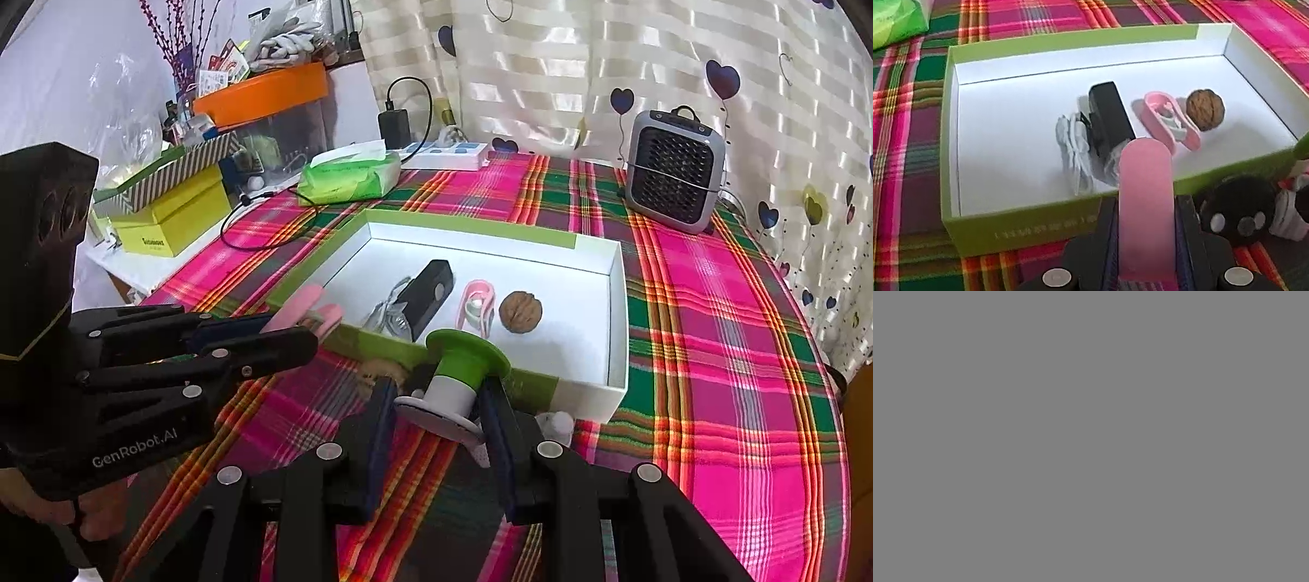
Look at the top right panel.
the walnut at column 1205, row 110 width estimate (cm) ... 2.9
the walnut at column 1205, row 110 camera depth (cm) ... 24.2
